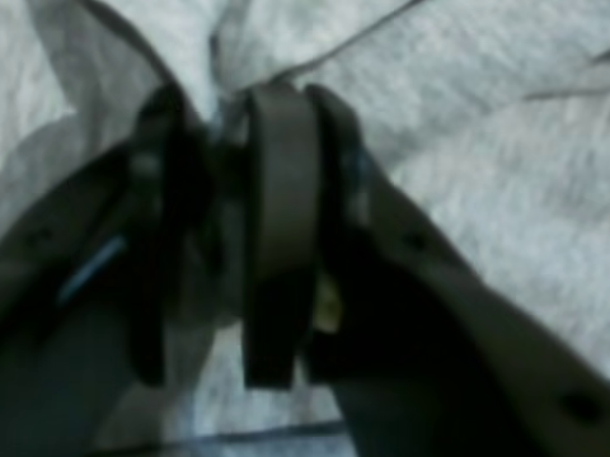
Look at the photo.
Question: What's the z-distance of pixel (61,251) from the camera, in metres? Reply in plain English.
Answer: Approximately 0.082 m.

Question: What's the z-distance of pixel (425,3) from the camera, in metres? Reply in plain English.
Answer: Approximately 0.129 m.

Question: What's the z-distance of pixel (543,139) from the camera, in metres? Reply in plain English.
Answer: Approximately 0.150 m.

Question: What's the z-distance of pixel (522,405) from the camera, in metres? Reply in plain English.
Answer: Approximately 0.065 m.

